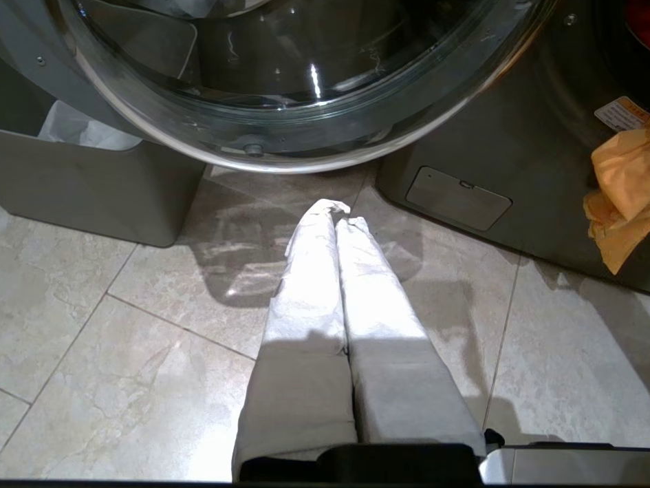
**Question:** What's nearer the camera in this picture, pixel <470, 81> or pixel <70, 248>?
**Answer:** pixel <470, 81>

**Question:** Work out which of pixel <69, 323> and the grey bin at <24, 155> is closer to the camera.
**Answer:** grey bin at <24, 155>

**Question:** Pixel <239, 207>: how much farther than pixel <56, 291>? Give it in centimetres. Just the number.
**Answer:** 12.1

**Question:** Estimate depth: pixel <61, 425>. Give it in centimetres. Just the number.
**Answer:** 65.8

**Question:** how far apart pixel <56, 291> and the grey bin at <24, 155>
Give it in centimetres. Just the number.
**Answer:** 26.5

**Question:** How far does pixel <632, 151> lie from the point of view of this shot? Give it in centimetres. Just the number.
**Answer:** 58.8

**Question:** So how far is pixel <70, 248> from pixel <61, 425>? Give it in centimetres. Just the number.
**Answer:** 30.8

